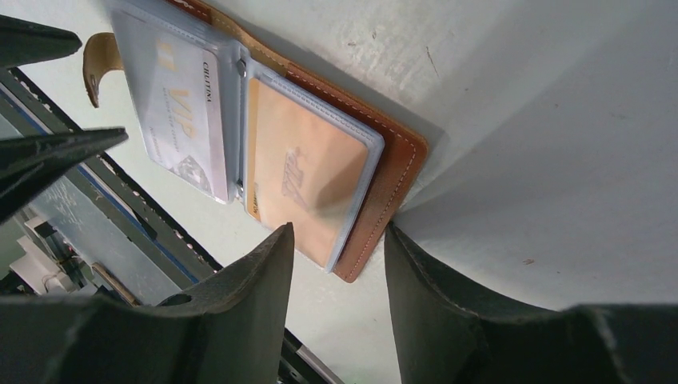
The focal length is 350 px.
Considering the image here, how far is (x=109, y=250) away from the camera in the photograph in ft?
1.664

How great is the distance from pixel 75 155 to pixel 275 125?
0.104m

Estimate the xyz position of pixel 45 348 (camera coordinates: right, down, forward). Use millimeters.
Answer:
(-26, 14, 30)

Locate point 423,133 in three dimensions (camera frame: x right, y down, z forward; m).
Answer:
(0.027, -0.020, 0.115)

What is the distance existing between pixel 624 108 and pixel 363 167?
2.93 inches

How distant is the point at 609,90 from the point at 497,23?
0.101 ft

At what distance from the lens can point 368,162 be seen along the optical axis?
12.2 cm

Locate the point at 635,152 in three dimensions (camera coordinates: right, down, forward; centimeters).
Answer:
(7.3, -1.0, 8.5)

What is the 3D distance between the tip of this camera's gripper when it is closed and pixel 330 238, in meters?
0.012

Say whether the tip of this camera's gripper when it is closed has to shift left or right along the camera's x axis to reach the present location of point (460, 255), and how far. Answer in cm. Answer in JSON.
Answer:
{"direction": "right", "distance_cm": 4.8}

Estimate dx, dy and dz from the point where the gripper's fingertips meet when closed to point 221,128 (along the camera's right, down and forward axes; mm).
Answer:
(-52, -45, 2)

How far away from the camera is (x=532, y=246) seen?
4.55 inches

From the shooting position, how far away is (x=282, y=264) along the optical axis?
0.117 meters

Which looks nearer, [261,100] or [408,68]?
[408,68]

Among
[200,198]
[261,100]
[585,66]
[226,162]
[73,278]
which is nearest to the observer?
[585,66]

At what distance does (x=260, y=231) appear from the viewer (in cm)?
21.8

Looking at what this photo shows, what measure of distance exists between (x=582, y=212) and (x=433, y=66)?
6.1cm

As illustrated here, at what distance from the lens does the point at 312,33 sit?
0.116 m

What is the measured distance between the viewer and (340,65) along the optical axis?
11.7 centimetres

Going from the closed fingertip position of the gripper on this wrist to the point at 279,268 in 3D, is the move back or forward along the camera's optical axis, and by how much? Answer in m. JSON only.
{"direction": "back", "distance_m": 0.037}

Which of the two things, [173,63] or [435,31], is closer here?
[435,31]

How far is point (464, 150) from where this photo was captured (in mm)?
110

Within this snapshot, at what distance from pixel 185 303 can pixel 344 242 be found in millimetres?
96

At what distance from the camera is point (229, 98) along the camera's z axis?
14.2cm

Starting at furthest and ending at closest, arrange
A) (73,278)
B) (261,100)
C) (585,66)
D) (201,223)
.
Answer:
(73,278), (201,223), (261,100), (585,66)

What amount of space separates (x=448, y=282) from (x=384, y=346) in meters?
0.147

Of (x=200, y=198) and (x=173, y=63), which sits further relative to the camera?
(x=200, y=198)
